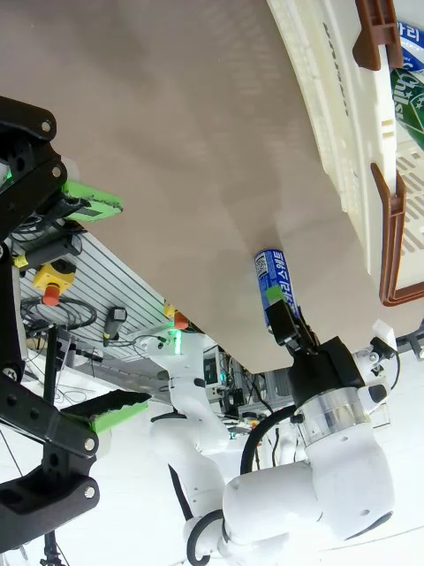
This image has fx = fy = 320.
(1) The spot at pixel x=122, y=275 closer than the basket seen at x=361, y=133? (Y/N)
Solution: N
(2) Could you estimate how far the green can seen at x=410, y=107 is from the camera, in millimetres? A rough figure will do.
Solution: 212 millimeters
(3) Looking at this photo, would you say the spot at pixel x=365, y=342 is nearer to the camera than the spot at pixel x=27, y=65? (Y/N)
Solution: N
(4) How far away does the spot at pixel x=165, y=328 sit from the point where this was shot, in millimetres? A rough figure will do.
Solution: 989 millimeters
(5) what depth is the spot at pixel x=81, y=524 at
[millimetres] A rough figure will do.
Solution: 2187 millimeters
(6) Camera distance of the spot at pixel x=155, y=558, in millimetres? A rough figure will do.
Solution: 2611 millimeters
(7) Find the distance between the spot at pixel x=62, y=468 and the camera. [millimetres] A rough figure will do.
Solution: 86 millimeters
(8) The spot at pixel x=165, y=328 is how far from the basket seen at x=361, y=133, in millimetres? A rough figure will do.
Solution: 888 millimeters
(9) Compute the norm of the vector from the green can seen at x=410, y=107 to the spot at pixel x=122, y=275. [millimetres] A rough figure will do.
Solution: 702 millimeters
